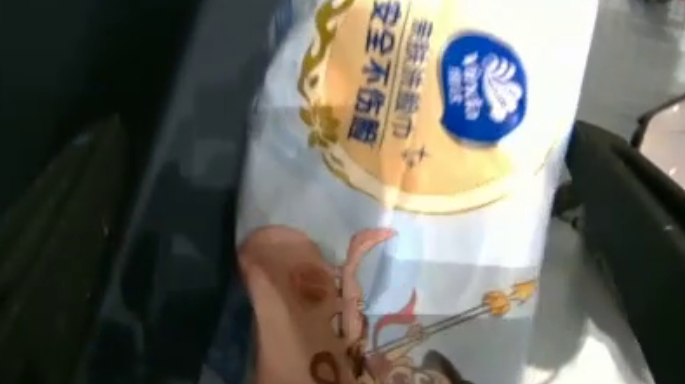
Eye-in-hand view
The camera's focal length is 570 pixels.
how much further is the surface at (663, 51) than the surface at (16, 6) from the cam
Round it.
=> 31in
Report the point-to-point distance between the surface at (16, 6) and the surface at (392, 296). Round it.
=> 11in
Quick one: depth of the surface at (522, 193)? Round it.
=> 5in
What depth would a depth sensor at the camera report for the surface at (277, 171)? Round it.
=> 5in
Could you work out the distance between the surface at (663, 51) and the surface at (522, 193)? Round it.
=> 44in
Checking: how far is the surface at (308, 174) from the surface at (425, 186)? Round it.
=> 1in
